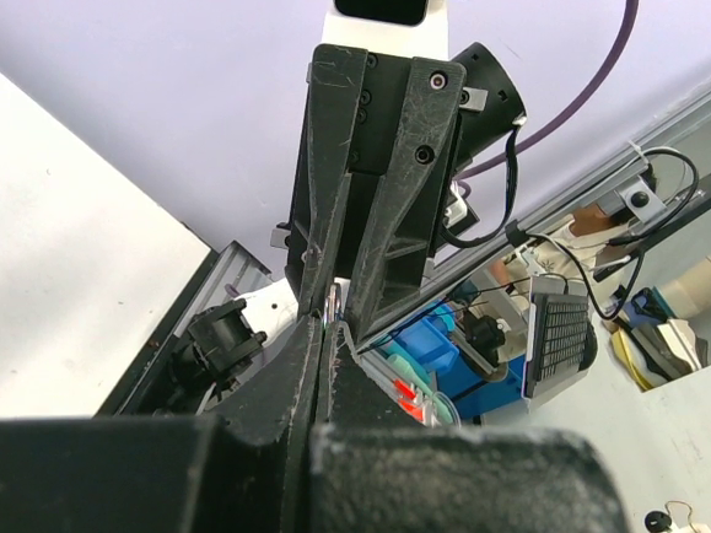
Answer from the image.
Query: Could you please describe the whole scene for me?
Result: Black gripper fingers reach up from the bottom of the view towards another robot arm's black gripper, with a small shiny metallic item where they meet. A pale table surface is on the left and a plain light wall is behind. On the right is a cluttered area with blue bins, cables and a device that looks like a keyboard or laptop.
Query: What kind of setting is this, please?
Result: An indoor robotics workspace
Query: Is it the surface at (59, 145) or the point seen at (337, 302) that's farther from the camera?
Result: surface at (59, 145)
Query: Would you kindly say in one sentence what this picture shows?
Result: Two robot grippers meet around a small shiny metallic item in a cluttered workspace.
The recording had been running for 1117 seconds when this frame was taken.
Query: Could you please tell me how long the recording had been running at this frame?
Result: 1117 seconds
